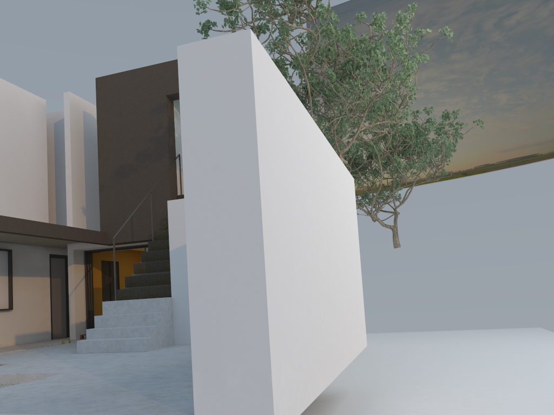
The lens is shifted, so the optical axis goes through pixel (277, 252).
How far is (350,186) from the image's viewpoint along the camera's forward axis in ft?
21.1

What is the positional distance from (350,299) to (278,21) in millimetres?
5322

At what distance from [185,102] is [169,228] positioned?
4.71 metres

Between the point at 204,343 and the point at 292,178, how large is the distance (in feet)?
4.50

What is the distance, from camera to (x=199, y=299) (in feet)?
9.19

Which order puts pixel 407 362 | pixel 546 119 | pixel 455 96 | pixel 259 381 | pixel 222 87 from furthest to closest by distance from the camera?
pixel 455 96 → pixel 546 119 → pixel 407 362 → pixel 222 87 → pixel 259 381

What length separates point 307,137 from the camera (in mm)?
4063

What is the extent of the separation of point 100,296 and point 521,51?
653 inches

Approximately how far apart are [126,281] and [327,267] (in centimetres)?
481

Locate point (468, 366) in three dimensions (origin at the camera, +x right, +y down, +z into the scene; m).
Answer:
(3.26, 1.94, 8.11)

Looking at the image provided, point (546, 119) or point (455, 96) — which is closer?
point (546, 119)

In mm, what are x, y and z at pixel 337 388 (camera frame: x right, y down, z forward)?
(886, 1994, 7012)

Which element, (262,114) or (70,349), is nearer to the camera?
(262,114)

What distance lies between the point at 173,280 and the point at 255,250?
490cm

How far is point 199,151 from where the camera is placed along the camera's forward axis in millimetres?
2859

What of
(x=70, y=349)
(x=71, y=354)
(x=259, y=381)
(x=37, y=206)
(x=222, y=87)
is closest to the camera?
(x=259, y=381)

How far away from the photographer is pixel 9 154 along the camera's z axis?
10461 mm

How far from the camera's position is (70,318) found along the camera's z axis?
427 inches

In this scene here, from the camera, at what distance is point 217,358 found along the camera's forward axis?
8.99 feet

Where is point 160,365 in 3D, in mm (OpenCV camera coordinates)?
(-1250, 1206, 5119)

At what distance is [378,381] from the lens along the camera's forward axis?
7.34 meters

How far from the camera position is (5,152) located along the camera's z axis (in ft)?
34.0

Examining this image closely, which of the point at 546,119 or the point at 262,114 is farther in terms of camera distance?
the point at 546,119
